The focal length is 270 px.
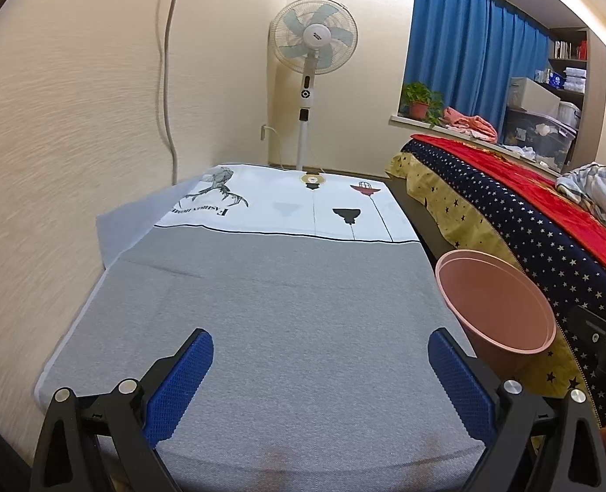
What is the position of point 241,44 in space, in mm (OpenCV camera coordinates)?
(-214, -663, 694)

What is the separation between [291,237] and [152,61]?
384 mm

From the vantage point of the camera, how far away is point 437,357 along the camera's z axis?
93 millimetres

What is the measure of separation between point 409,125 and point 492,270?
140.8 centimetres

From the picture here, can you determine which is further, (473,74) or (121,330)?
(473,74)

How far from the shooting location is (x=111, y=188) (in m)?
0.30

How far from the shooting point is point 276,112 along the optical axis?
59.68 inches

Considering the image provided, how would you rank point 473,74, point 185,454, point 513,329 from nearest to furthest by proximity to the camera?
point 185,454 < point 513,329 < point 473,74

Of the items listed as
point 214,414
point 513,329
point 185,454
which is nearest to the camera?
point 185,454

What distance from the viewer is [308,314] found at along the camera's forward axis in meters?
0.29

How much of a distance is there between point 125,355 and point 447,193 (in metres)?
0.86

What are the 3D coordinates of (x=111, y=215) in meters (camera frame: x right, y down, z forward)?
(-0.270, -0.045, 0.310)

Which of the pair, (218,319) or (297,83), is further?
(297,83)

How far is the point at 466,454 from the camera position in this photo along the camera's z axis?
0.477 ft

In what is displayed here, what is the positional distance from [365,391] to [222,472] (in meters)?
0.14

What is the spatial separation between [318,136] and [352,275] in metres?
1.42

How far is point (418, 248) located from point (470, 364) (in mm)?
381

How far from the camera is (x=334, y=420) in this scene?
0.19 meters

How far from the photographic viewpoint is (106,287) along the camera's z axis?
282 mm

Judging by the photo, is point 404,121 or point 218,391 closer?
point 218,391

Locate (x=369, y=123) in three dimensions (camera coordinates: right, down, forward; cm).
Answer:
(40.4, -77.0, 153.5)

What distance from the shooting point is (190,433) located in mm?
162

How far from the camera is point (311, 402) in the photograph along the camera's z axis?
201 millimetres
